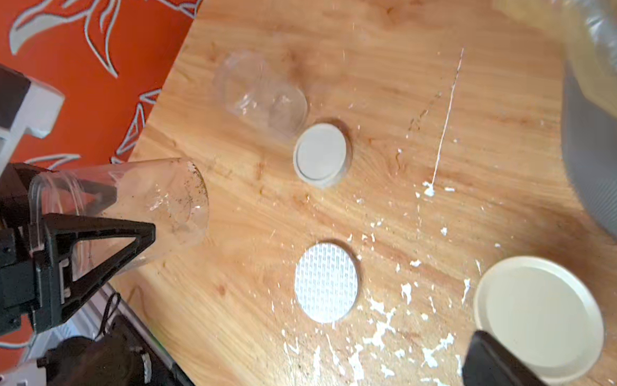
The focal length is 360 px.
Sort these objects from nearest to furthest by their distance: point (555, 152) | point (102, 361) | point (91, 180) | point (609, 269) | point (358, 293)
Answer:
point (102, 361) → point (91, 180) → point (609, 269) → point (555, 152) → point (358, 293)

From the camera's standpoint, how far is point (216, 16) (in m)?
0.672

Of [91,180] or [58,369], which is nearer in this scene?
[91,180]

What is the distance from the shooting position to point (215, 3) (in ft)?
2.238

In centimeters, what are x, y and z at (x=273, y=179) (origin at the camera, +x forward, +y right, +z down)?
(52.2, -5.3, -2.2)

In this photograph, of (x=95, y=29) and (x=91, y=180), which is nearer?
(x=91, y=180)

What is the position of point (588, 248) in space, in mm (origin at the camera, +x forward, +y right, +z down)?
(338, 252, 44)

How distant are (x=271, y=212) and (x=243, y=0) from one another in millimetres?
399

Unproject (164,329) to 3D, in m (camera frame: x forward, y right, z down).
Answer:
(0.559, -0.221, 0.190)

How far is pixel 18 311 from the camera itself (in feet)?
0.720

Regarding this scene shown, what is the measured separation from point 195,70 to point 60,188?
48.0cm

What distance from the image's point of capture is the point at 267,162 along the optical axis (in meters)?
0.533

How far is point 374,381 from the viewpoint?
0.403m

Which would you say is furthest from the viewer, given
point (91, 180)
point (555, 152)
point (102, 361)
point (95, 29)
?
point (95, 29)

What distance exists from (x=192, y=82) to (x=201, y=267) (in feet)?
1.083

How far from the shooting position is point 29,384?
421mm

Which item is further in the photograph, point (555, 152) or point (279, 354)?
point (279, 354)

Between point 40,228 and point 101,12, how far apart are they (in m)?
0.557

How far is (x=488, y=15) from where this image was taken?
41.8 cm

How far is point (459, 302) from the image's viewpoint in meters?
0.379

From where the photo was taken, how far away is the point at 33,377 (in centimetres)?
42.6

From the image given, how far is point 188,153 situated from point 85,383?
579mm

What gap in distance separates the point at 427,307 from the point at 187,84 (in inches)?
21.60
